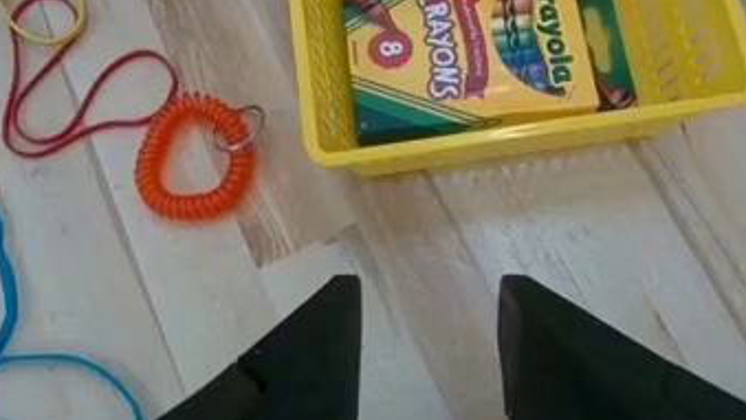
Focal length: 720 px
Lateral offset direction of the yellow-green crayon box at (465, 38) relative to the TCP: left or right?
Right
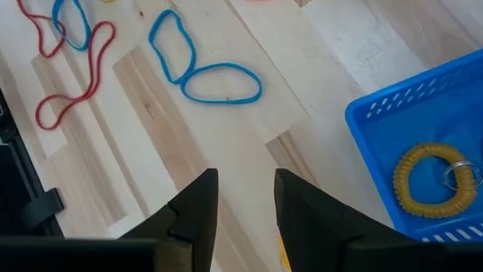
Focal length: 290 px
Lateral offset direction of the blue bin at (443, 106) relative to the TCP: left or right?
Right
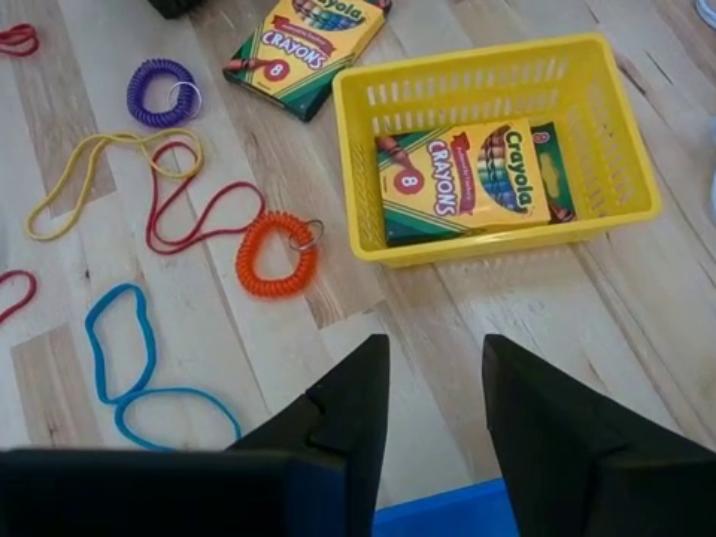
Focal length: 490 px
Lateral offset direction of the Crayola crayon box at (311, 38) relative to the TCP: left or right?
Left
